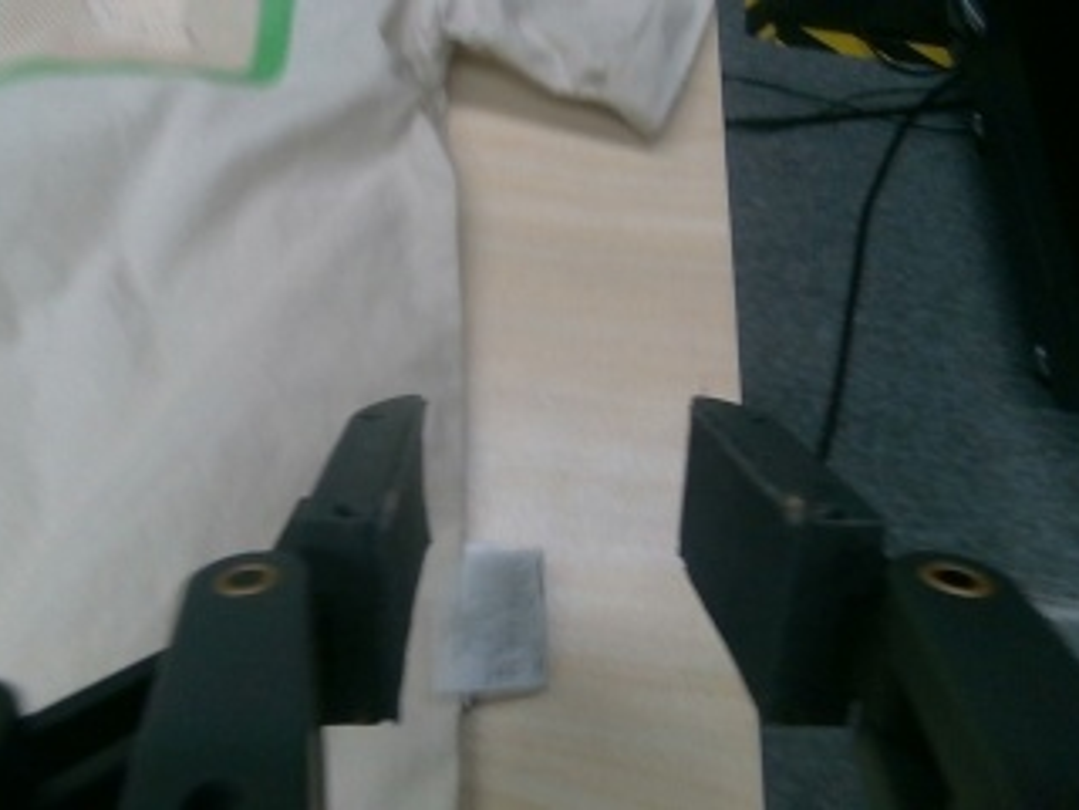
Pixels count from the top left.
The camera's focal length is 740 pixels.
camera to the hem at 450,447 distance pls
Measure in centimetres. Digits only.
16.1
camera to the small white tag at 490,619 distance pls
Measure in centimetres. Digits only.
14.7
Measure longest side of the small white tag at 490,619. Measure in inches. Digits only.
1.1
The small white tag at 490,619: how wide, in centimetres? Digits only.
1.8
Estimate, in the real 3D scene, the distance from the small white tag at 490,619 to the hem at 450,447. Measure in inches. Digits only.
1.5
